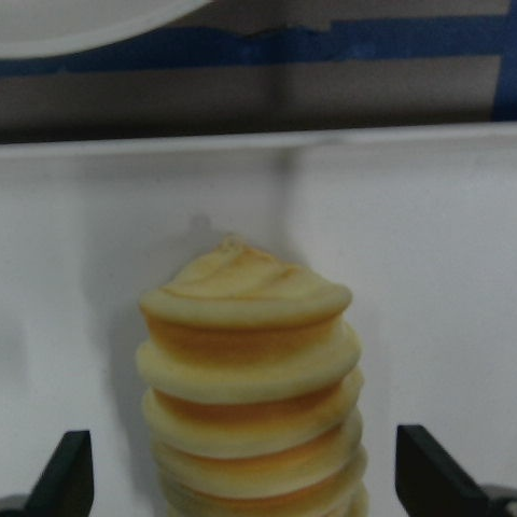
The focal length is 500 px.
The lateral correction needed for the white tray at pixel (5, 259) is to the left.
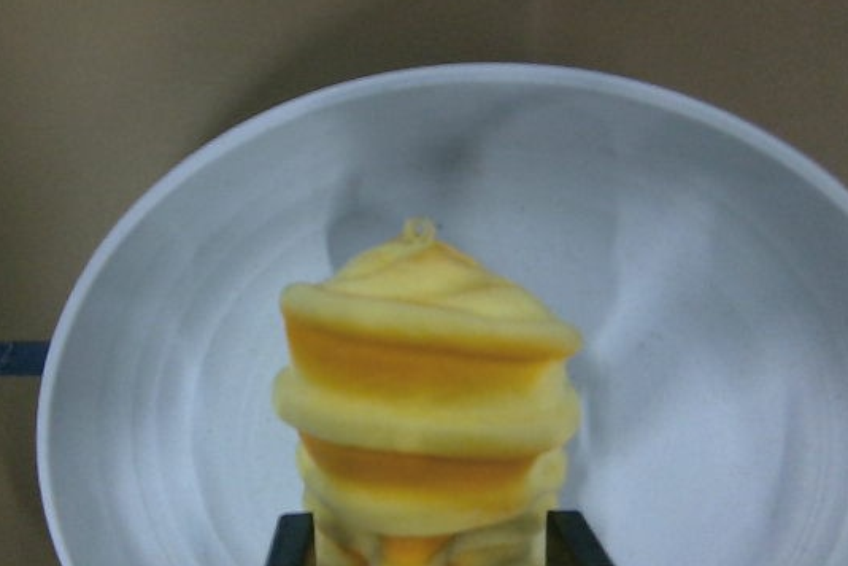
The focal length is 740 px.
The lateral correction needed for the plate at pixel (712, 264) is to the right.
